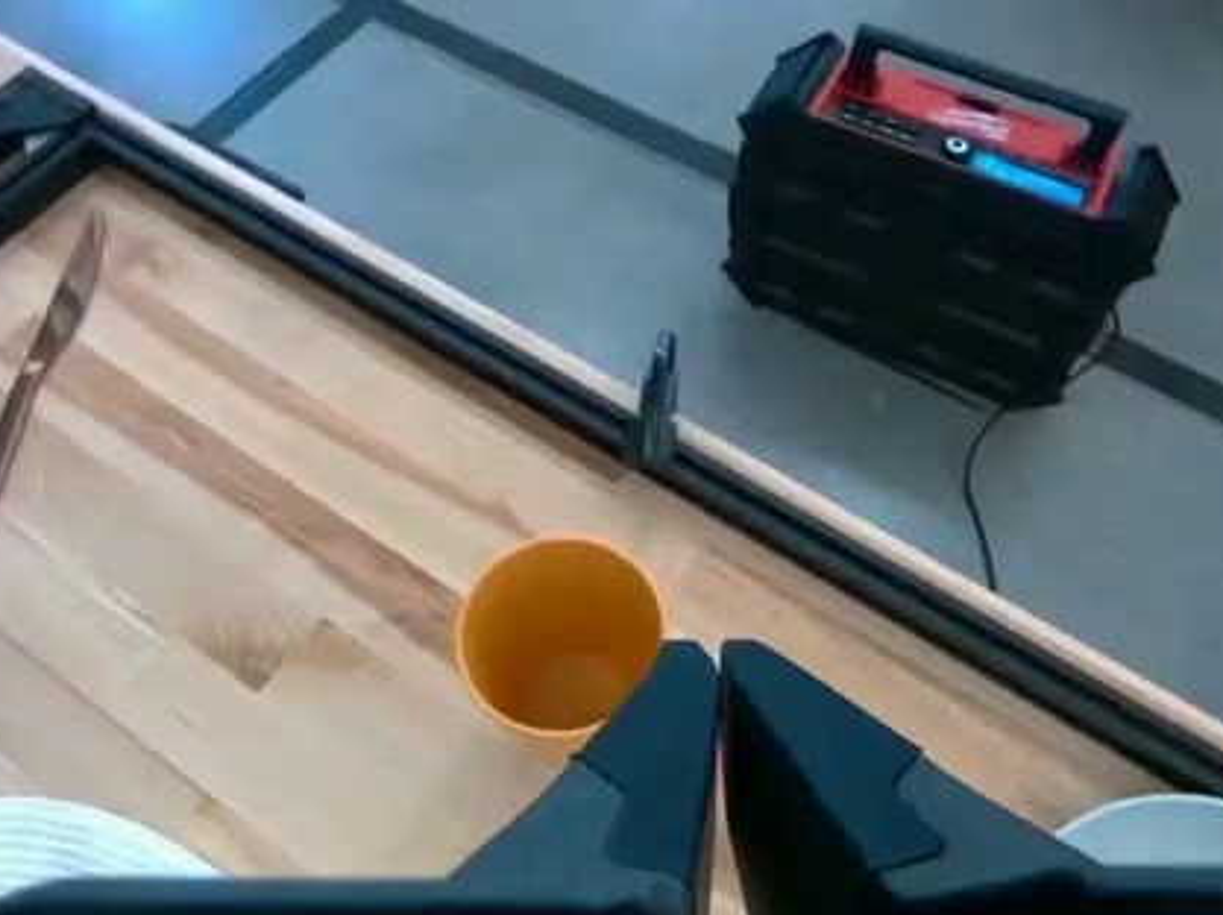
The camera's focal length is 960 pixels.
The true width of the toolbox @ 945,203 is 521 mm.
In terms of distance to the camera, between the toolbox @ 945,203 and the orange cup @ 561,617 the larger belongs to the toolbox.
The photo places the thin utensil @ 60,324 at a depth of 541 mm.
